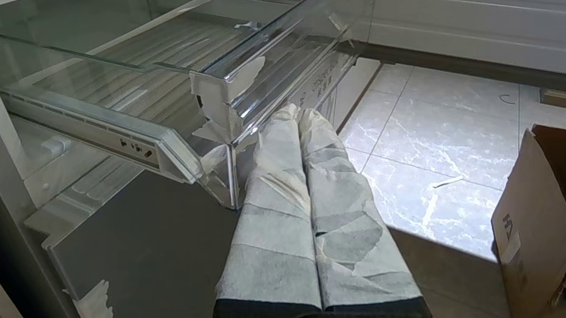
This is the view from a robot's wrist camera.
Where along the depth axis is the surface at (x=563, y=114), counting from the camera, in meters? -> 2.009 meters
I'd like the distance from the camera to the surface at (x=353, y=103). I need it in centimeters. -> 202.6 centimeters
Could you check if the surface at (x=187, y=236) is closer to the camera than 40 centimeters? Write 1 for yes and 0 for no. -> 0
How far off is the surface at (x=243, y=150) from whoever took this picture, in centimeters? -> 33.3 centimeters
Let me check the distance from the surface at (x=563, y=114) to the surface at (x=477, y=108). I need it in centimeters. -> 40.9 centimeters
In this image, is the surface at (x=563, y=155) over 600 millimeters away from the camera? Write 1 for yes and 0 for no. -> 1
